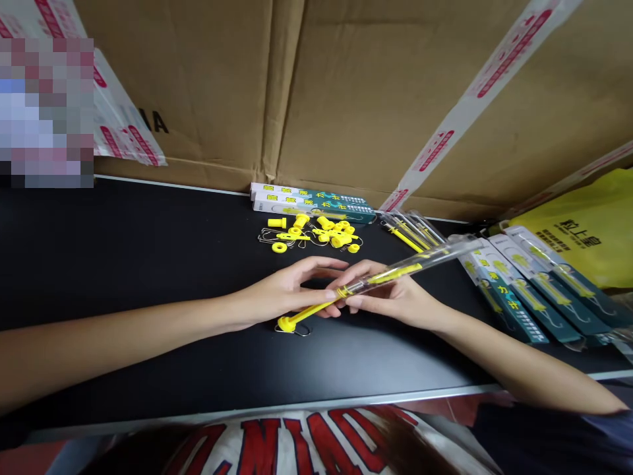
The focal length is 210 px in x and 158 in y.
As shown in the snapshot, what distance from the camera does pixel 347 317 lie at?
29.7cm

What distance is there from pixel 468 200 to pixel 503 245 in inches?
5.42

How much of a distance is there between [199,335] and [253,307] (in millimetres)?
55

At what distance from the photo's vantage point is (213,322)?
18.0cm

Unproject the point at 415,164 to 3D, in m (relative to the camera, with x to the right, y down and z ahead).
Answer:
(0.166, -0.162, 0.376)

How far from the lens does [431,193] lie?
17.42 inches

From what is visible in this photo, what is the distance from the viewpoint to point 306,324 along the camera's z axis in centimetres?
26.6

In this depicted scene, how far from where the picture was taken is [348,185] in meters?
0.416

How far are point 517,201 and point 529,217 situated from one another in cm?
7.6

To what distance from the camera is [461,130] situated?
328 millimetres

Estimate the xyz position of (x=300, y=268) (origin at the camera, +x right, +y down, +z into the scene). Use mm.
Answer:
(-19, 46, 236)

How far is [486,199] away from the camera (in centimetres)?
47.5

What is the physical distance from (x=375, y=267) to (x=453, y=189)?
33.9 centimetres

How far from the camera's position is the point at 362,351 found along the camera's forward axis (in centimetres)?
30.8

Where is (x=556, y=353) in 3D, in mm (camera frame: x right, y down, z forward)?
(369, 237, 343)

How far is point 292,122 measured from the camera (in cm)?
29.9

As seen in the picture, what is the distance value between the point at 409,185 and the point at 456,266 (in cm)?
22.0
